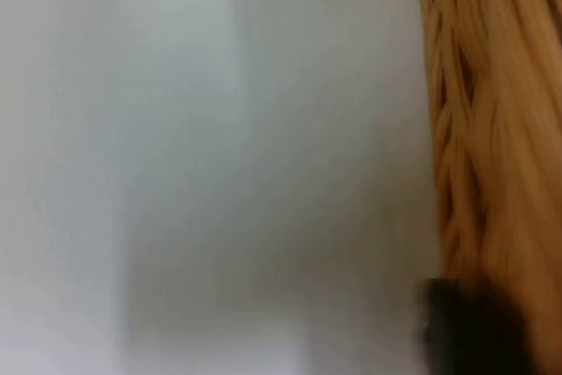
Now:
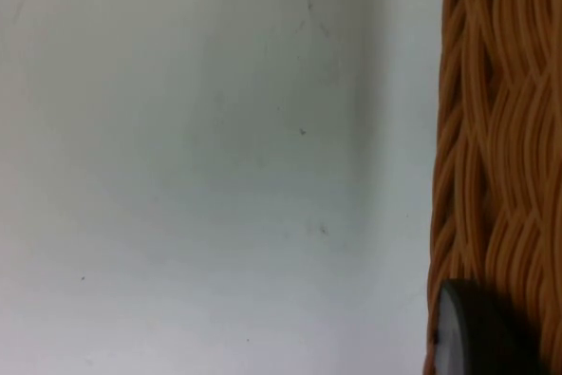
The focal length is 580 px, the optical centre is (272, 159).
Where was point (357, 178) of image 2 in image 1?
out of view
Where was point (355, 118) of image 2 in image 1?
out of view
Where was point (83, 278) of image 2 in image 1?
out of view
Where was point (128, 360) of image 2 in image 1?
out of view
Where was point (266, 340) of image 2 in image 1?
out of view
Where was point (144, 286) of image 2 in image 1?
out of view
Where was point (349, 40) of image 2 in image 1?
out of view
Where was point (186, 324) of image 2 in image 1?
out of view
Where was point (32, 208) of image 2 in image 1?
out of view
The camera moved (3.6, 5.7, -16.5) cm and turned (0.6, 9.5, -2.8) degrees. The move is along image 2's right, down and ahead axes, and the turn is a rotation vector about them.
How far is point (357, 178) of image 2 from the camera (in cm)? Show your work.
Match in image 1: out of view, so can't triangulate
Estimated depth ~ 34.6 cm
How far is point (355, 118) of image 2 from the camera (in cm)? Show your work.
Match in image 1: out of view, so can't triangulate
Estimated depth ~ 34.3 cm
